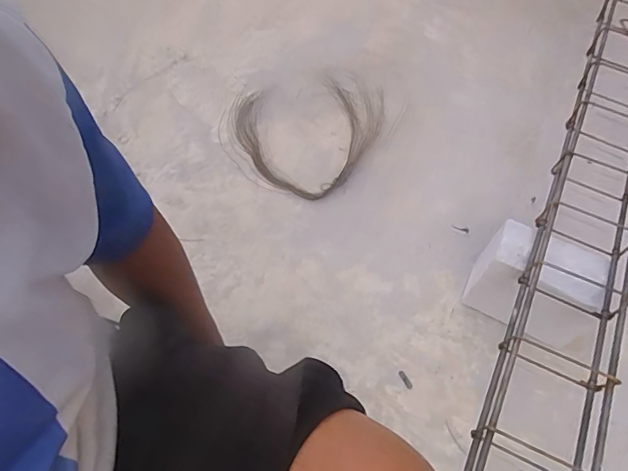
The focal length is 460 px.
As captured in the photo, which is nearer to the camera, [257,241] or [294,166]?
[257,241]

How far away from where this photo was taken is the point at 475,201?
1.086 metres

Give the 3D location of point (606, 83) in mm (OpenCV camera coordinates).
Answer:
(665, -347, 1039)

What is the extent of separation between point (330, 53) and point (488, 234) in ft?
2.361

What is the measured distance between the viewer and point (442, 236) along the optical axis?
1021 millimetres

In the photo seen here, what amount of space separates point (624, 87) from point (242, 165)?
889 mm

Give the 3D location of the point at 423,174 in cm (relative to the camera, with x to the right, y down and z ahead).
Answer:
(27.8, -15.4, 115.6)

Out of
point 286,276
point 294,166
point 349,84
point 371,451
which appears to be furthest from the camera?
point 349,84

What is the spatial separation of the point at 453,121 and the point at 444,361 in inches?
35.57

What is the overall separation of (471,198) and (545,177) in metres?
0.213

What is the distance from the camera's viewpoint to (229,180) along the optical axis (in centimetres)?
106.1

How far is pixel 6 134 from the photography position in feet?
0.660

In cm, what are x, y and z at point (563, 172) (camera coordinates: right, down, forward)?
(47.7, -12.1, 87.1)

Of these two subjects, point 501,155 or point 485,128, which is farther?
point 485,128

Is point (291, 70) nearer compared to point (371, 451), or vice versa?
point (371, 451)

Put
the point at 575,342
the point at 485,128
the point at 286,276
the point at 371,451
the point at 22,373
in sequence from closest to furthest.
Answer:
the point at 22,373, the point at 371,451, the point at 575,342, the point at 286,276, the point at 485,128

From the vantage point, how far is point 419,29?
4.999ft

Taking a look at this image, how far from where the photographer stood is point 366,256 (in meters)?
1.001

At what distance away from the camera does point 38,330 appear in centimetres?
23.9

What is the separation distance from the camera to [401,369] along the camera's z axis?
0.841 meters

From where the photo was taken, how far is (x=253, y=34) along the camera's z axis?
1.461 m

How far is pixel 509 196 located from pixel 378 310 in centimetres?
45.0

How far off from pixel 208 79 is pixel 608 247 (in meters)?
1.054
